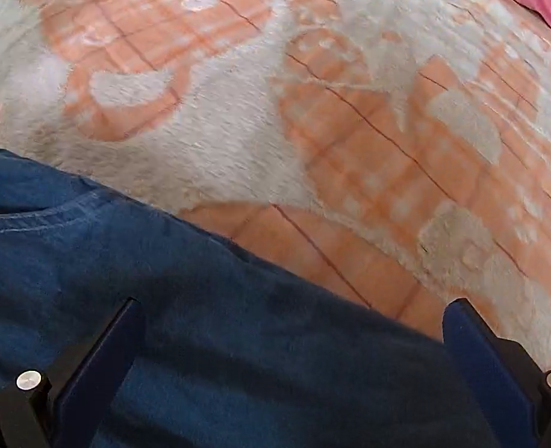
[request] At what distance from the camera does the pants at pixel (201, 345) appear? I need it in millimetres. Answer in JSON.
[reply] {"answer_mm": 124}
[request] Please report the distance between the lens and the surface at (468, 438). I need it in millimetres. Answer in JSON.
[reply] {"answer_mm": 118}
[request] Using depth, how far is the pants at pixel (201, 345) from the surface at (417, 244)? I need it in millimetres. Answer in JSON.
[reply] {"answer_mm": 109}
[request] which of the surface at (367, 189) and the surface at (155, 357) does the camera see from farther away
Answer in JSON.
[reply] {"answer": "surface at (367, 189)"}
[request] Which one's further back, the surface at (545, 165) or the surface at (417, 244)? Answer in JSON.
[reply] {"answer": "surface at (545, 165)"}
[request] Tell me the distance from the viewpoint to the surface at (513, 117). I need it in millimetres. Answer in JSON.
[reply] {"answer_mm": 229}
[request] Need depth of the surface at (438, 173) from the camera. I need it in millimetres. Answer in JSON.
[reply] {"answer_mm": 191}
